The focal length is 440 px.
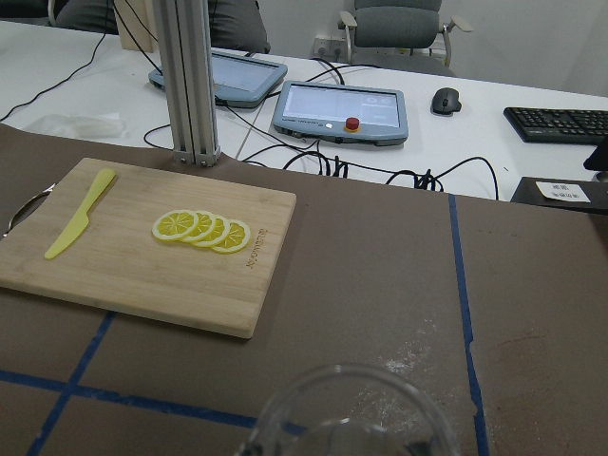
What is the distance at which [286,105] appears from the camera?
1009 millimetres

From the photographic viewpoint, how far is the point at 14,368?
0.43 meters

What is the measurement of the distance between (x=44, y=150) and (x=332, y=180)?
0.46m

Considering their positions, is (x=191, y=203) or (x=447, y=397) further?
(x=191, y=203)

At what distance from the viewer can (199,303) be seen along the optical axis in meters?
0.48

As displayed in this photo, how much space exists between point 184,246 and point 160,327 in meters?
0.11

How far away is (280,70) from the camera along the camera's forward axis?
113.0 centimetres

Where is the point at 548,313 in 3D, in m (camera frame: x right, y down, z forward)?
(0.292, 0.104, 0.526)

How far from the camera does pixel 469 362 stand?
0.47 meters

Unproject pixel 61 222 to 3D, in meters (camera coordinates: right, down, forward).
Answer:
(-0.310, -0.005, 0.558)

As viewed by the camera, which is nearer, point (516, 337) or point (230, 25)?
point (516, 337)

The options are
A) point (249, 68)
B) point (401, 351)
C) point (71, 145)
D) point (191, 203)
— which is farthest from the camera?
point (249, 68)

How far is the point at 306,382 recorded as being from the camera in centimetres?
44.3

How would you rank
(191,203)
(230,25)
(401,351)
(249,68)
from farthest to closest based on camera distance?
1. (230,25)
2. (249,68)
3. (191,203)
4. (401,351)

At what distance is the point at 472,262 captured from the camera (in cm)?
57.9

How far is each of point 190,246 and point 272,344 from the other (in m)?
0.16

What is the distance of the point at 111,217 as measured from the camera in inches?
22.52

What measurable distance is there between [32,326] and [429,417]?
0.42 m

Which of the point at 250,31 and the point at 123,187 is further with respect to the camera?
the point at 250,31

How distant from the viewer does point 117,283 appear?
49.5 centimetres

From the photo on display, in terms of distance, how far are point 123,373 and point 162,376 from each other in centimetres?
3.9

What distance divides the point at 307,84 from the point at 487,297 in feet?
2.43

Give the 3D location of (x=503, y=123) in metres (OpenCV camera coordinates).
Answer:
(0.483, -0.253, 1.071)
